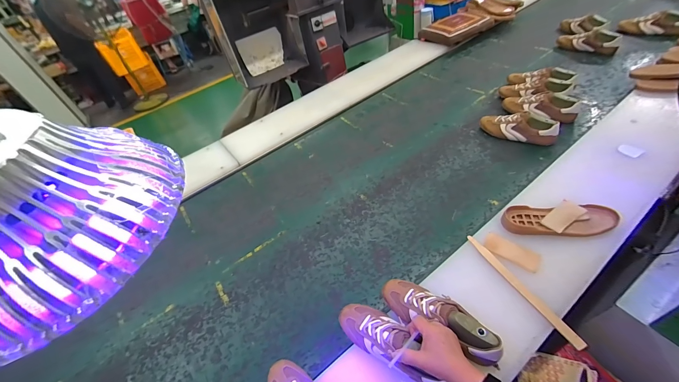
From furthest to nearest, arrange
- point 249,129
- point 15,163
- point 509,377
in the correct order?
point 249,129, point 509,377, point 15,163

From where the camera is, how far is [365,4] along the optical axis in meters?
2.204

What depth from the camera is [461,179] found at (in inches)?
39.17

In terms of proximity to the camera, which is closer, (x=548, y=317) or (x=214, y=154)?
(x=548, y=317)

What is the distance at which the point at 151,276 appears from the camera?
3.106 feet

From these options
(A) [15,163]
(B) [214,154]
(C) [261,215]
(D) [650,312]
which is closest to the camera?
(A) [15,163]

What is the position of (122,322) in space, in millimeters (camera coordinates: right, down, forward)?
(-638, 385, 845)

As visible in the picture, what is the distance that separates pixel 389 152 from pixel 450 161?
0.237 metres

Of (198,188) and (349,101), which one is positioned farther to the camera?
(349,101)

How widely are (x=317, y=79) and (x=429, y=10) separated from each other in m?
1.002

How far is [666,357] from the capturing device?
65.3 cm

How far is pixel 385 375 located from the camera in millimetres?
595

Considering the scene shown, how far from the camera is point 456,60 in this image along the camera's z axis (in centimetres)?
167.1

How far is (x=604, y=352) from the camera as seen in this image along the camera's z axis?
75.7 cm

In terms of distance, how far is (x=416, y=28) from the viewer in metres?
2.160

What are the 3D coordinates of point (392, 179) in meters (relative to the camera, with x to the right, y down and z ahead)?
(0.194, -0.042, 1.058)

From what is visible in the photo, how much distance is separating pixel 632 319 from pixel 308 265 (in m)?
0.811

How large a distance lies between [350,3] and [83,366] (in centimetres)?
251.1

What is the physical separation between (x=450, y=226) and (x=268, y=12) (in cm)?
166.5

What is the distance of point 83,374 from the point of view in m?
0.761

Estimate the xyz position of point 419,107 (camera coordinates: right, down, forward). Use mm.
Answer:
(379, -398, 1366)

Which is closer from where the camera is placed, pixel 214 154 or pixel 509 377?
pixel 509 377

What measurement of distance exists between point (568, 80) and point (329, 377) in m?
1.426
